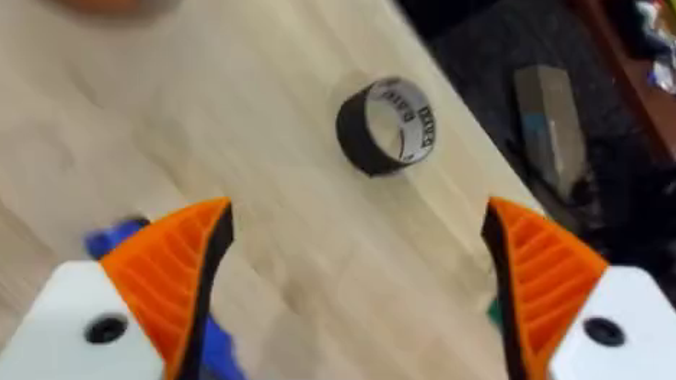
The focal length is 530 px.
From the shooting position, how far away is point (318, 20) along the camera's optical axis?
0.52 meters

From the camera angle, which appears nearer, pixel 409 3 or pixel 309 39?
pixel 309 39

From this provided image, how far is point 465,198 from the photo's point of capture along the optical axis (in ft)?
1.92

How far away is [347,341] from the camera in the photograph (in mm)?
470

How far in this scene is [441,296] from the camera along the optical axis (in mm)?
538

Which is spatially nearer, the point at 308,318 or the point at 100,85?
the point at 100,85

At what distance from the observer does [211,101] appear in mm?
440

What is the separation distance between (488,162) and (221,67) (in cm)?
33.0

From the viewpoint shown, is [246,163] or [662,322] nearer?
[662,322]

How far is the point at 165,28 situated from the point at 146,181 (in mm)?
128

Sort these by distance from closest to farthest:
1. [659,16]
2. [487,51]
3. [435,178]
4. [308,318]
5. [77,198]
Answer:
1. [77,198]
2. [308,318]
3. [435,178]
4. [659,16]
5. [487,51]

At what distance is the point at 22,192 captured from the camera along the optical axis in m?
0.36

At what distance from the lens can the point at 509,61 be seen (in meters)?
2.09

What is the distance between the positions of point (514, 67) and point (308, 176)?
6.045 ft

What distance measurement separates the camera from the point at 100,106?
39.1 centimetres

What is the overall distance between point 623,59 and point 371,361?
91.6 cm

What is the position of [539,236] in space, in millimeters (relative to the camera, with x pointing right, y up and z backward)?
(60, -14, -158)

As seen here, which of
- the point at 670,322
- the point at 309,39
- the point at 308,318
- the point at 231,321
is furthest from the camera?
the point at 309,39

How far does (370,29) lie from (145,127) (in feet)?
0.86

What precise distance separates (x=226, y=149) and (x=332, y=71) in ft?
0.46

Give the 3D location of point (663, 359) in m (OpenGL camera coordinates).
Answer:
(0.068, -0.035, -0.110)

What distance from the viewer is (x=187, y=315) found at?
0.13 m

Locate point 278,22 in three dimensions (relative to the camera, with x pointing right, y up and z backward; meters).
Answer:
(-0.056, 0.156, -0.489)
